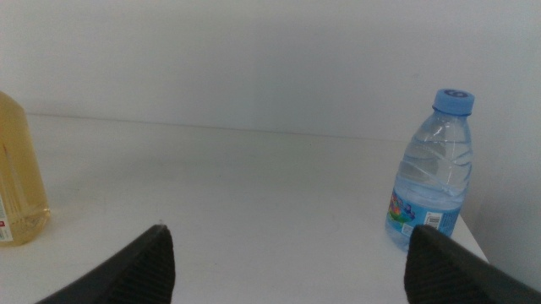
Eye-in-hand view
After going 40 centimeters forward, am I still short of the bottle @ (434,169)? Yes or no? No.
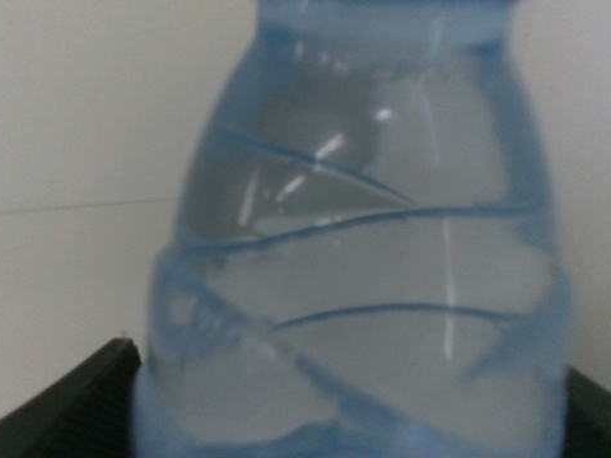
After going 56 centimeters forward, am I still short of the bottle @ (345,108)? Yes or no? No.
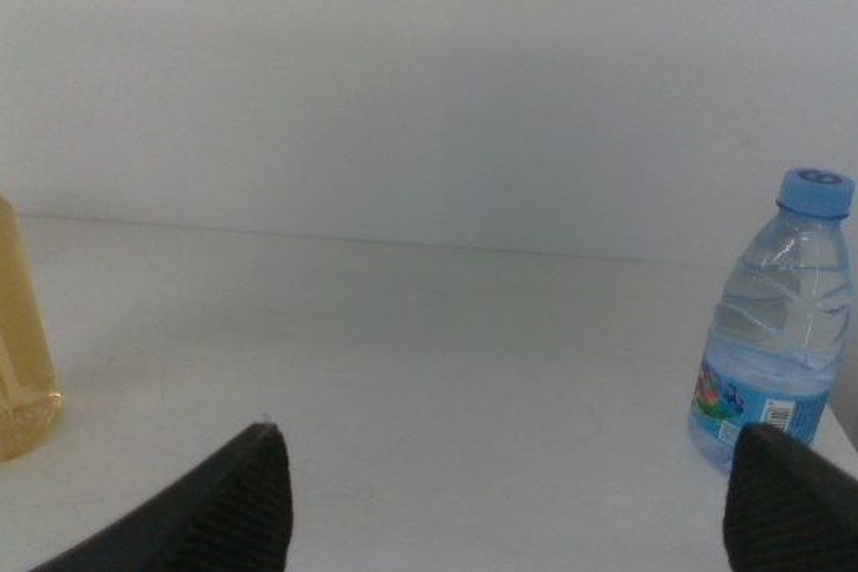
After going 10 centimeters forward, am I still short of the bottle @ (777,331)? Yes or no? Yes.
